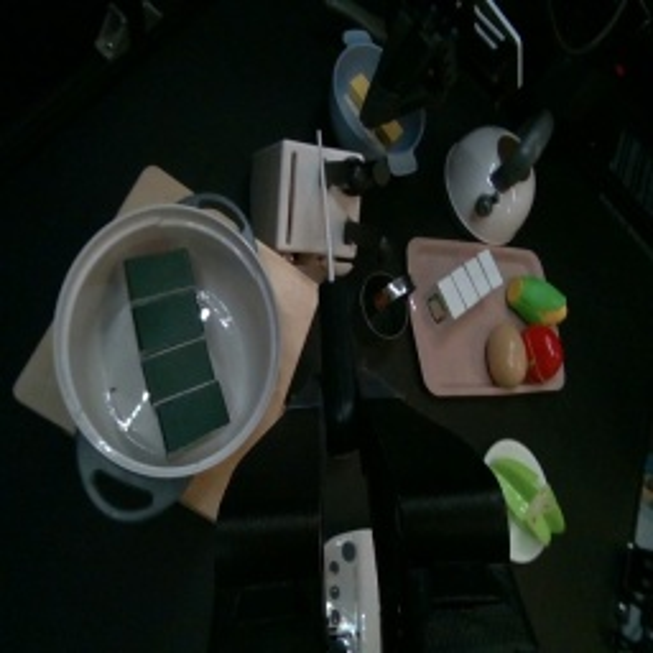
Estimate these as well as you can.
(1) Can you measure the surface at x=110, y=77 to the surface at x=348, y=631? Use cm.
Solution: 45.2 centimetres
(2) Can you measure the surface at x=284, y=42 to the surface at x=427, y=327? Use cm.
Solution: 31.5 centimetres
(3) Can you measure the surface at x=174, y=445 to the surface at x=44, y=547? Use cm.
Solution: 17.7 centimetres
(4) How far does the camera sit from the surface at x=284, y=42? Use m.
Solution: 0.490 metres
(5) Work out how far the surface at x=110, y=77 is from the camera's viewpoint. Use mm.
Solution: 399 millimetres
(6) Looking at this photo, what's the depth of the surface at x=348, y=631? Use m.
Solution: 0.331 metres
